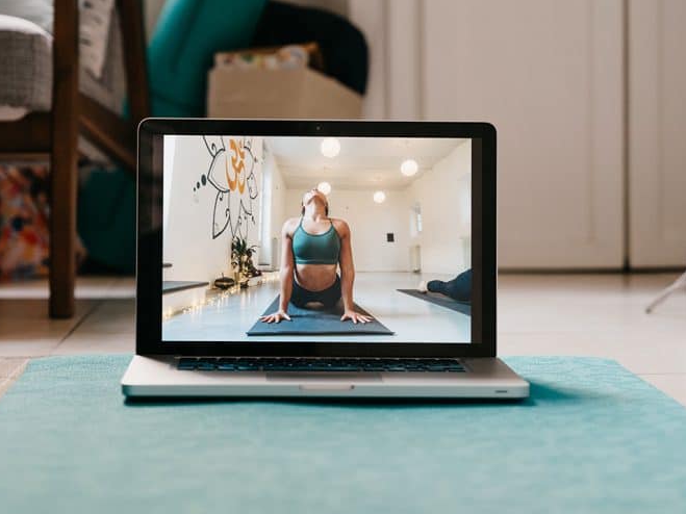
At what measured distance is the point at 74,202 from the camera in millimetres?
1309

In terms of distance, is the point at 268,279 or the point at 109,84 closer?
the point at 268,279

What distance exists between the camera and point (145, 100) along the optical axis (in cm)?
188

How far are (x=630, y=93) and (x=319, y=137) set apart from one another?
73.4 inches

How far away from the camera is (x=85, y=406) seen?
692mm

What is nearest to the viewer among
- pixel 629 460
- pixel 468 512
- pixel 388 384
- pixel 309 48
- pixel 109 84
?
pixel 468 512

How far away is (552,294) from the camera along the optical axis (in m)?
1.77

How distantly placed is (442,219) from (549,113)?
1733 millimetres

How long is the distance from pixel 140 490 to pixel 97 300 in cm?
118

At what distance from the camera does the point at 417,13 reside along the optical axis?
237 centimetres

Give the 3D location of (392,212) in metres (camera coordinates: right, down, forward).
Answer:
(0.05, -0.04, 0.78)

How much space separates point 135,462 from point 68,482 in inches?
2.0

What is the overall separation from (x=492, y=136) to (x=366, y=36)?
64.3 inches

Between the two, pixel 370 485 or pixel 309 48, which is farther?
pixel 309 48

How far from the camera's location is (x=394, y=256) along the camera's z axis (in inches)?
30.2

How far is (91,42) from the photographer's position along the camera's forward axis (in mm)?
1564

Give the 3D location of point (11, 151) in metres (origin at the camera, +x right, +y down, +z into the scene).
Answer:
(-0.52, -0.17, 1.29)

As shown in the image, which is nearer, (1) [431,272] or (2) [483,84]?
(1) [431,272]

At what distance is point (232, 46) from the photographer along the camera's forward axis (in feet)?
7.04

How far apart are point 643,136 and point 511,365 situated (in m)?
1.72

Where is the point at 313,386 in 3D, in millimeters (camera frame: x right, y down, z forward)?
(-25, 111, 709)

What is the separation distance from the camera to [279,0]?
238cm

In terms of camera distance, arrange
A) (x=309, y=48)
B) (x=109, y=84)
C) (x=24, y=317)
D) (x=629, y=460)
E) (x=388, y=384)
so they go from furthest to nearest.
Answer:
(x=309, y=48)
(x=109, y=84)
(x=24, y=317)
(x=388, y=384)
(x=629, y=460)
